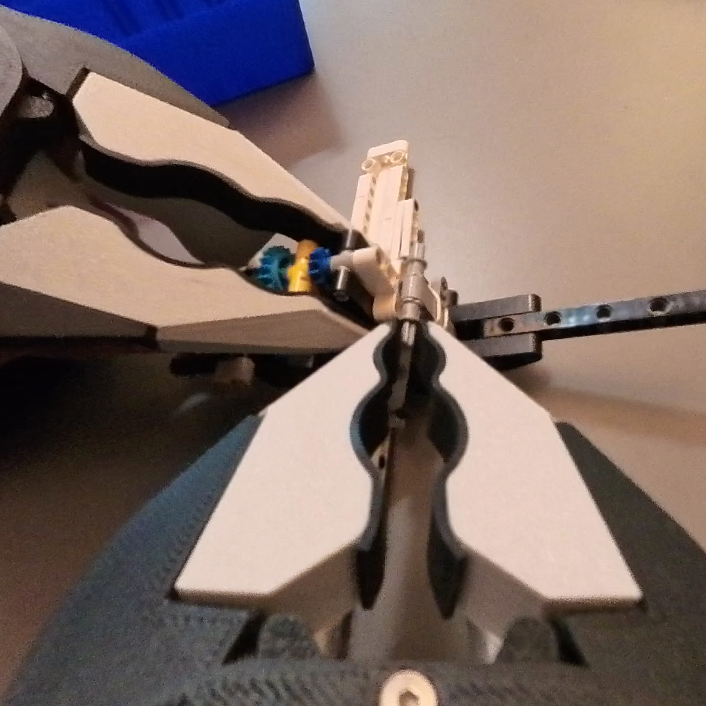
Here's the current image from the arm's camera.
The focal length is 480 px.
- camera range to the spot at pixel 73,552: 19.6 centimetres
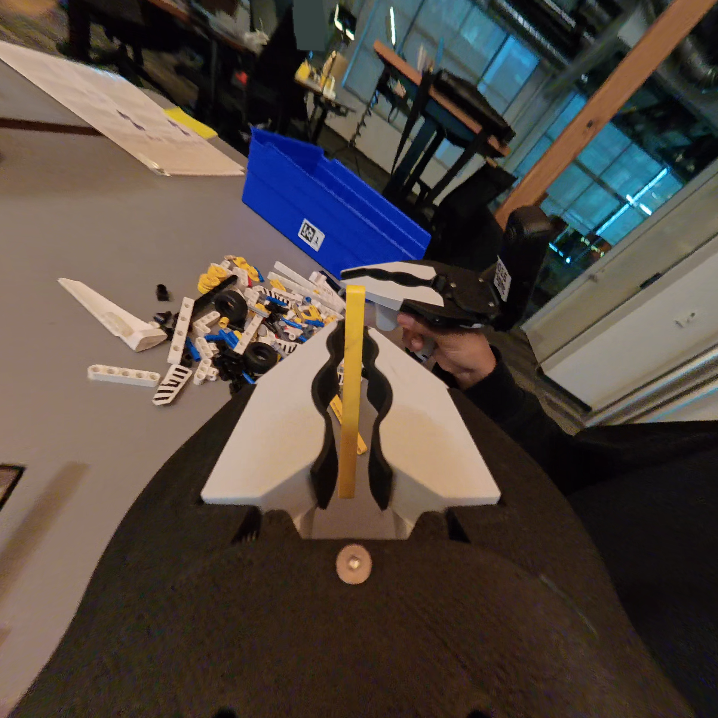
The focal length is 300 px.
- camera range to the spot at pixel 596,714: 3.7 centimetres
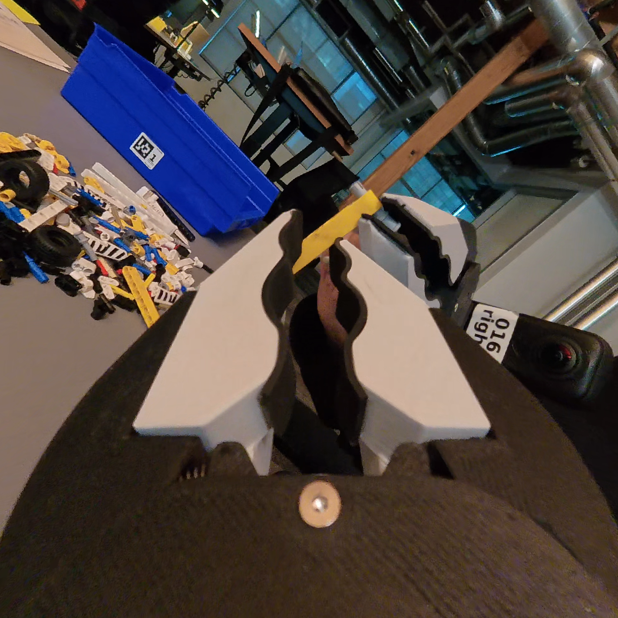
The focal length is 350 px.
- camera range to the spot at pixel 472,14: 305.1 centimetres
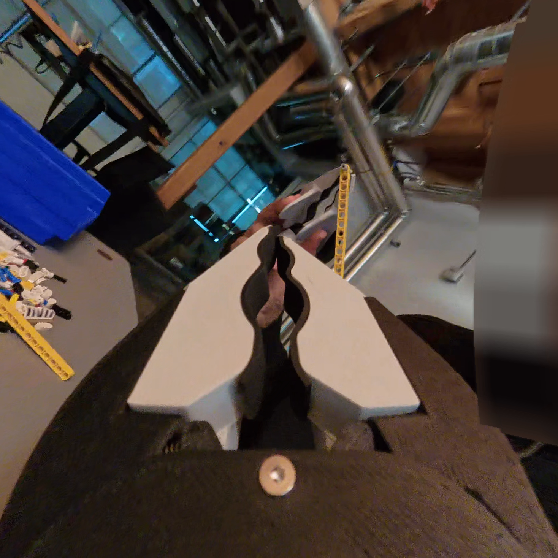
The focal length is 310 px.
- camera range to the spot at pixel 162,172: 223.8 centimetres
